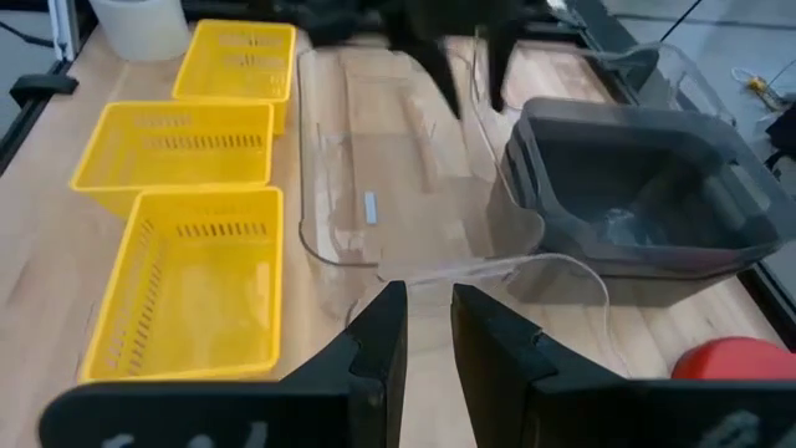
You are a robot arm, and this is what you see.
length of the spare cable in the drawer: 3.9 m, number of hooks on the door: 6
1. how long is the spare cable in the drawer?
3.9 m
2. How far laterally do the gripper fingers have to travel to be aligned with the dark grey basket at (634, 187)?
Roughly 24.3 cm to the right for the dark grey basket at (634, 187).
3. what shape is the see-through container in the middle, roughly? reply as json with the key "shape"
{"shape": "rounded rectangle"}
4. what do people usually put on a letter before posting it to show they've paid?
a postage stamp
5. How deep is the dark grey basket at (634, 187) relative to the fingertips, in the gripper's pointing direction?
About 31.8 cm, forward only.
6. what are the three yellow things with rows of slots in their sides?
they're yellow plastic baskets.
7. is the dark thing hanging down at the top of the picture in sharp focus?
no, it looks quite blurry.
